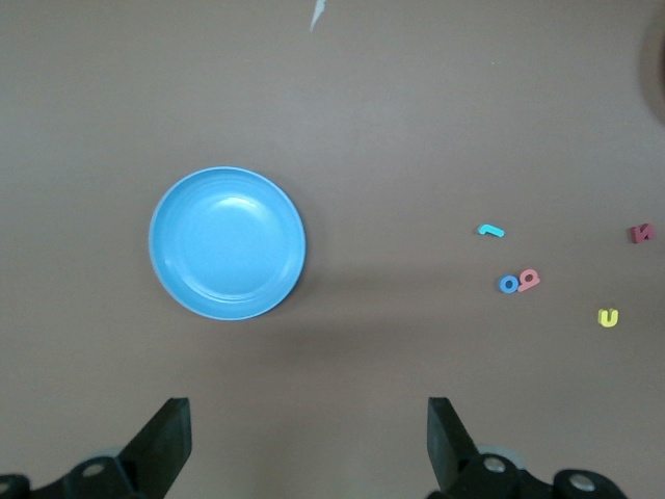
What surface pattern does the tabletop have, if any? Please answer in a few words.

Plain, with no distinct pattern

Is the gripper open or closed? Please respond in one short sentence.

The gripper is open.

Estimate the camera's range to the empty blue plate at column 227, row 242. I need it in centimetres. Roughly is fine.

53 centimeters

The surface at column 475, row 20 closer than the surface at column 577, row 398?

yes

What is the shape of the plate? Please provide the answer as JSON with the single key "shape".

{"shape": "round"}

